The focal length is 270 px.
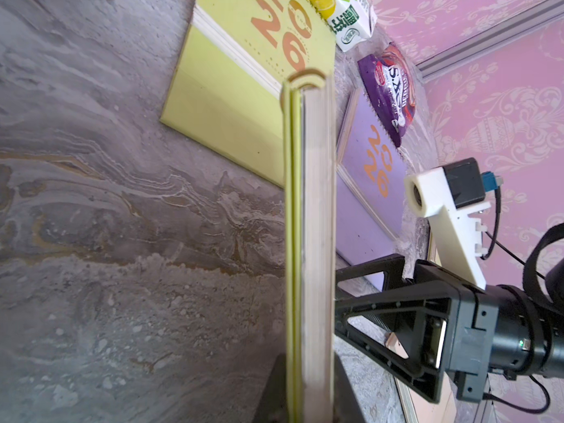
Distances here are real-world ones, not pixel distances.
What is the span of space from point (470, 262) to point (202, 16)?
250 millimetres

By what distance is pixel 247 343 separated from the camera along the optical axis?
7.63 inches

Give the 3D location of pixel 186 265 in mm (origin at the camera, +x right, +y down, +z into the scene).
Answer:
(-57, 31, 175)

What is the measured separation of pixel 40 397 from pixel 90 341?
0.02 metres

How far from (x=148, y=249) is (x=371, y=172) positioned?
267mm

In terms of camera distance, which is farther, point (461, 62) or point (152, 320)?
point (461, 62)

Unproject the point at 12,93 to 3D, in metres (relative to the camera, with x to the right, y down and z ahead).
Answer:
(-0.119, -0.050, 0.135)

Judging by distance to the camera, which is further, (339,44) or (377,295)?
(339,44)

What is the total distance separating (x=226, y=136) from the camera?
0.677 feet

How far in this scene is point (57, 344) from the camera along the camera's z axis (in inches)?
5.16

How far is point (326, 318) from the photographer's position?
0.07m

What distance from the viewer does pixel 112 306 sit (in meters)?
0.15

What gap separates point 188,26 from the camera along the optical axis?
0.661ft

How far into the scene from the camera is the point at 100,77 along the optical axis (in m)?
0.16

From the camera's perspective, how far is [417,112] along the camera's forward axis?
57.3cm

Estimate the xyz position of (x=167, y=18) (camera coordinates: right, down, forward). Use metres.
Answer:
(-0.076, -0.123, 0.195)

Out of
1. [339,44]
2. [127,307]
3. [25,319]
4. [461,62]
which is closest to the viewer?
[25,319]

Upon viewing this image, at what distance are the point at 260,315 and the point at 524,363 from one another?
0.607ft

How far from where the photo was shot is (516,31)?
0.55m

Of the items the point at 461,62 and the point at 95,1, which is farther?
the point at 461,62

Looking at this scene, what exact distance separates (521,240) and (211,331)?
0.72 m

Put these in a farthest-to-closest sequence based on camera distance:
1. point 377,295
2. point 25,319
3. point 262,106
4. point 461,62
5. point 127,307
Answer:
point 461,62, point 262,106, point 377,295, point 127,307, point 25,319

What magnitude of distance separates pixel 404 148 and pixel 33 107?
48.1 cm
